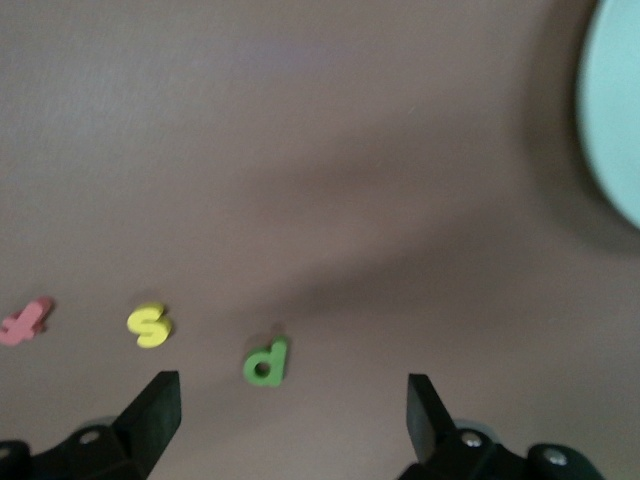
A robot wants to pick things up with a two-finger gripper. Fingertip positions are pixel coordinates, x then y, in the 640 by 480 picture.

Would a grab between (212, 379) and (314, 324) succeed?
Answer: Yes

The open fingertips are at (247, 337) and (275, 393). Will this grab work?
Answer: Yes

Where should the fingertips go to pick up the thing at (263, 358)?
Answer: [[228, 352], [300, 363]]

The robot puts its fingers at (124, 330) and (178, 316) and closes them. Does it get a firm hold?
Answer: Yes

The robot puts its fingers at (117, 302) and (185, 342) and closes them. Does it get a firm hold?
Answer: Yes

